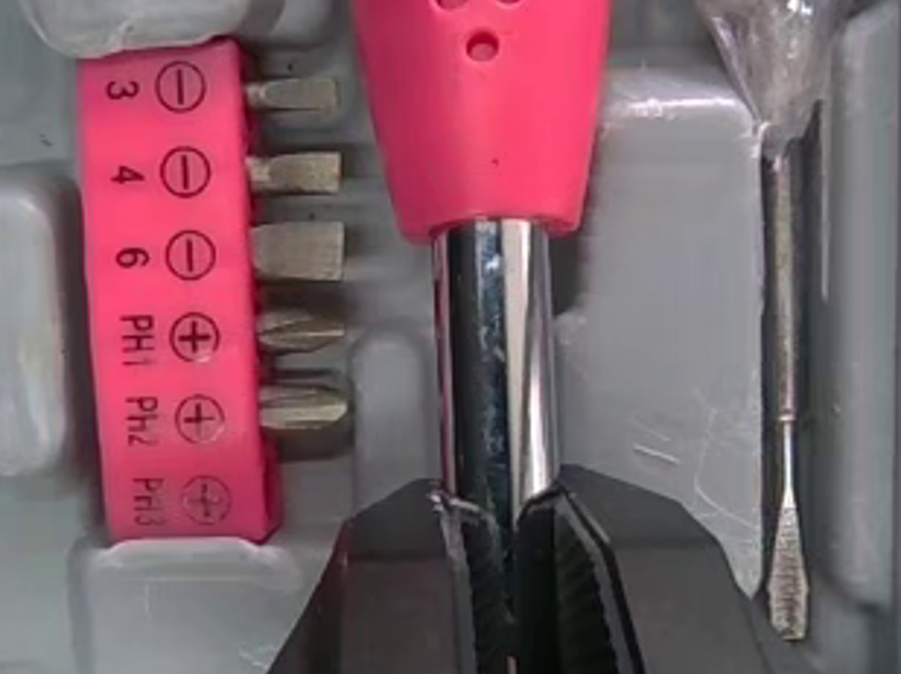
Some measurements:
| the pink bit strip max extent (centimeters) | 5 |
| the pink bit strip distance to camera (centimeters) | 11 |
